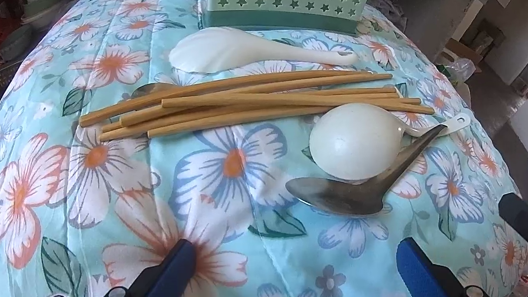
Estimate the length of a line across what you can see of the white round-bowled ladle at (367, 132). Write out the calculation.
True span ≈ 4.7 cm
Endpoints: (344, 105), (392, 162)
Apparent span = √((392 − 344)² + (162 − 105)²) = 75 px
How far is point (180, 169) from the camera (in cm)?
11.5
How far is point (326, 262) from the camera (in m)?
0.11
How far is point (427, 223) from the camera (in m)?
0.14
